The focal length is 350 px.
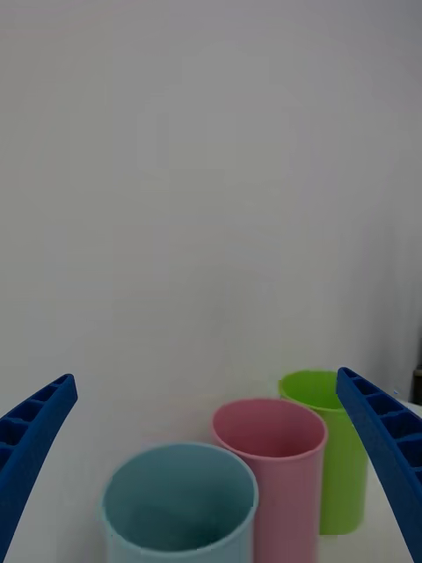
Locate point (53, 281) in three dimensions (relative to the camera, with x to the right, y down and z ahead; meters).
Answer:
(-0.189, -0.002, 0.417)

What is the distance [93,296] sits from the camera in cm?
45.0

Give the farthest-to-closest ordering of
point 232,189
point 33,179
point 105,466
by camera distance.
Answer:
point 232,189 → point 105,466 → point 33,179

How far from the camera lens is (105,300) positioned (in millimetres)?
461

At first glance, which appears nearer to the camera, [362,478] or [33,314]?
[33,314]

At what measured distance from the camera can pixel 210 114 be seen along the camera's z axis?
0.56 metres

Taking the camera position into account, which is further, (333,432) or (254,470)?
(333,432)

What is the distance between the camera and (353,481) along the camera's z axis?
1.812 feet

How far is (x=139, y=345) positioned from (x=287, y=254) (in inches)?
14.82

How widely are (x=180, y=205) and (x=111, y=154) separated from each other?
0.417 ft

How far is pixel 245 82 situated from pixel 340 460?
646mm

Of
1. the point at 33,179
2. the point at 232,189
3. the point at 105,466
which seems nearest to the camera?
the point at 33,179

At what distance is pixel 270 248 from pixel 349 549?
512 mm

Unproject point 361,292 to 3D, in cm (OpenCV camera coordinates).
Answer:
(42.7, 2.6, 96.8)

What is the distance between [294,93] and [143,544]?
0.78m

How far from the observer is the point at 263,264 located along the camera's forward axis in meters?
0.67

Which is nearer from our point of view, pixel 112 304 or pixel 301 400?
pixel 112 304

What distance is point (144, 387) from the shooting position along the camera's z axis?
51.1 cm

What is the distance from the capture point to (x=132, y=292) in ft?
1.60

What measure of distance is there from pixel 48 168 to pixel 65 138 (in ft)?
0.14

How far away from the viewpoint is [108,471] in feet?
1.59

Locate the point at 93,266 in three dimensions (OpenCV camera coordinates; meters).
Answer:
(-0.151, -0.022, 0.450)

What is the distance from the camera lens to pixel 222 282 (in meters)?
0.60
